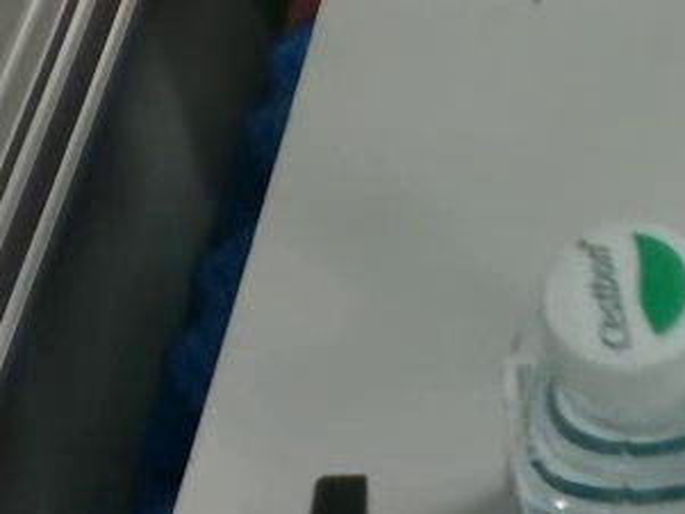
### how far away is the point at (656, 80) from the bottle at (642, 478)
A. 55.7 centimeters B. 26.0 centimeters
B

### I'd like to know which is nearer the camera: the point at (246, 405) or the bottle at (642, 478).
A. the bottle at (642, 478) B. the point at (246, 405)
A

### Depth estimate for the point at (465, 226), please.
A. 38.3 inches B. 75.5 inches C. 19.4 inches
C

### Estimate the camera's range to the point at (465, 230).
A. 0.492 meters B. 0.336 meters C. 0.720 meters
A

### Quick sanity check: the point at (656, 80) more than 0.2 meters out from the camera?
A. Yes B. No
A

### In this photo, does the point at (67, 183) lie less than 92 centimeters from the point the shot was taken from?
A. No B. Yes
B

